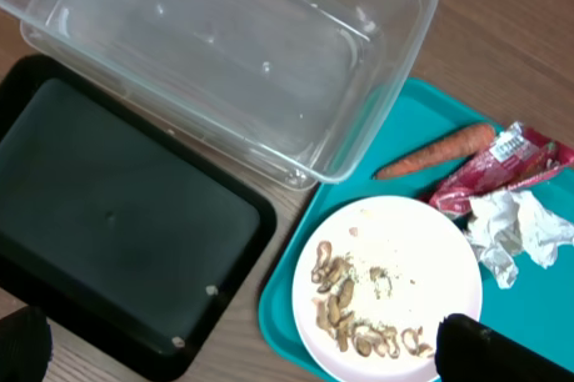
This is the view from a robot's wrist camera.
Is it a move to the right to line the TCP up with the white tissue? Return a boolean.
True
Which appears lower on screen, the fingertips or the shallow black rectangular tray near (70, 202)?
The fingertips
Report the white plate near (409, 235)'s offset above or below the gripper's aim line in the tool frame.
Down: 5.8 inches
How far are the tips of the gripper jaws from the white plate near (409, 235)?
Approx. 13.6 inches
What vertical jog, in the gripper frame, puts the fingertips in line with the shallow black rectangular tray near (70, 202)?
Down: 4.3 inches
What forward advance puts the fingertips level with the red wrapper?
Approx. 11.8 inches
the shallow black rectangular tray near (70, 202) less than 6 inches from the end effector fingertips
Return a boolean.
False
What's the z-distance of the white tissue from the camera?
Approx. 14.9 inches
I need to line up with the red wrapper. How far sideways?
Right: 10.9 inches
